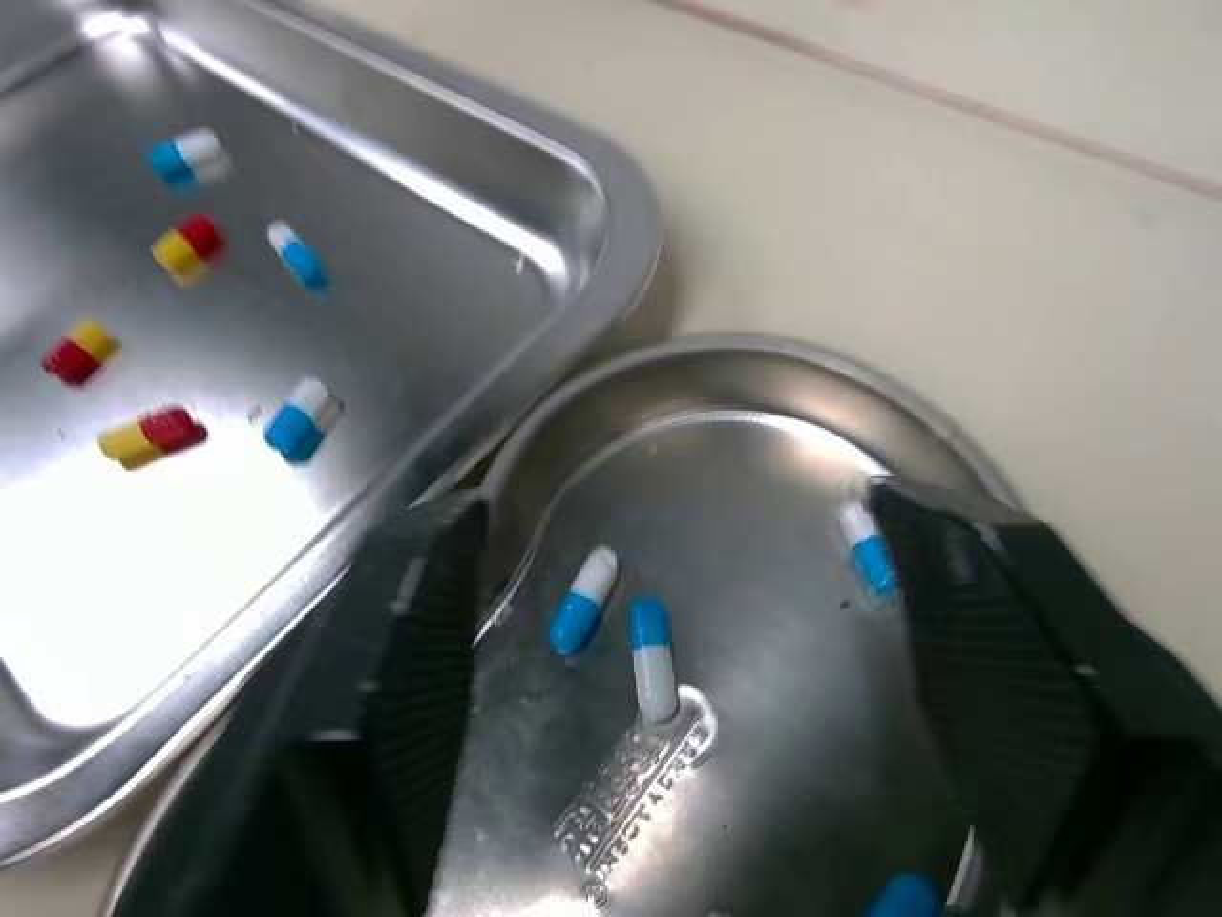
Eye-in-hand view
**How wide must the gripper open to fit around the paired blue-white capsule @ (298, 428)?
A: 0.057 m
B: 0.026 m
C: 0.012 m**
C

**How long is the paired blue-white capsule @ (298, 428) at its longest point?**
0.019 m

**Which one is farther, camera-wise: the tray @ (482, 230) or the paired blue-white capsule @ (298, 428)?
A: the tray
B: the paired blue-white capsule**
A

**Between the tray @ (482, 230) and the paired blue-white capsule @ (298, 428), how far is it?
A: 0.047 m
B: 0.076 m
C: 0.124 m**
B

